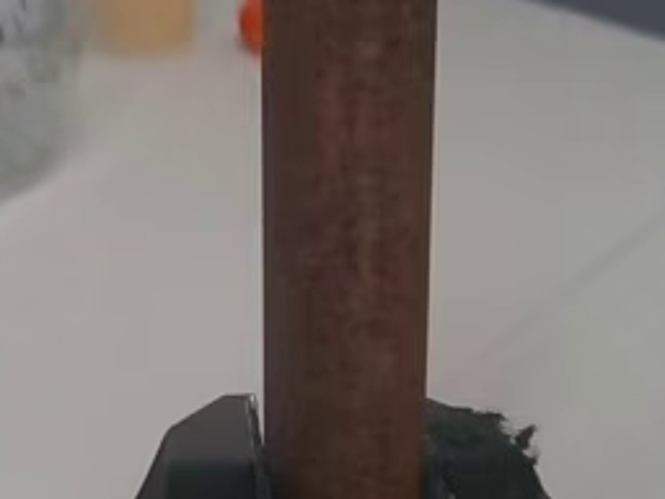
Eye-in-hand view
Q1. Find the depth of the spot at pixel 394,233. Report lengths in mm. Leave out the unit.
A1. 72

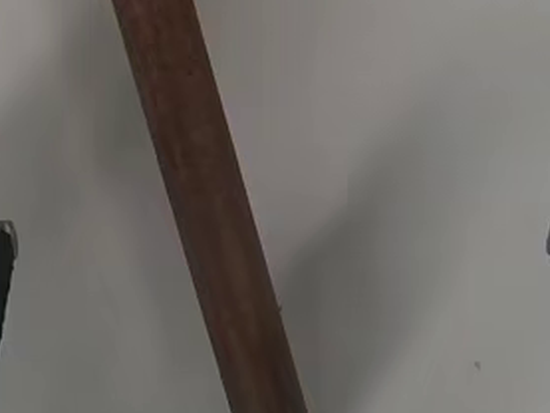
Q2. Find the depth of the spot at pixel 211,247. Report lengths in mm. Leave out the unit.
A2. 111

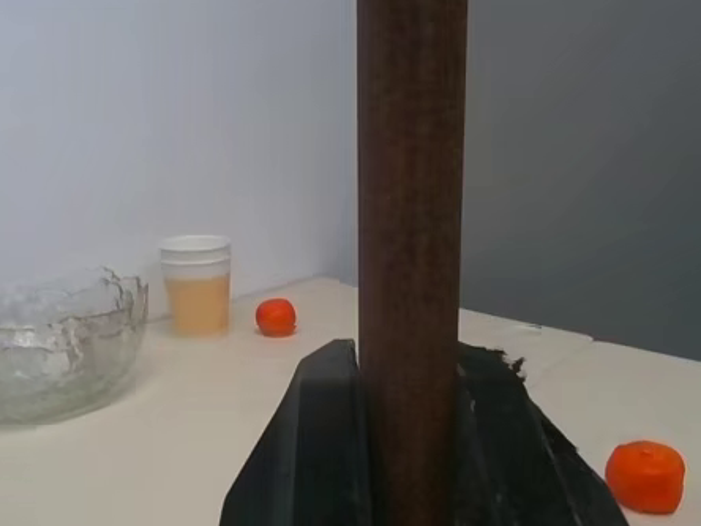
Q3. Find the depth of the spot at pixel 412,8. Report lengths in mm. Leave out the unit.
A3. 67

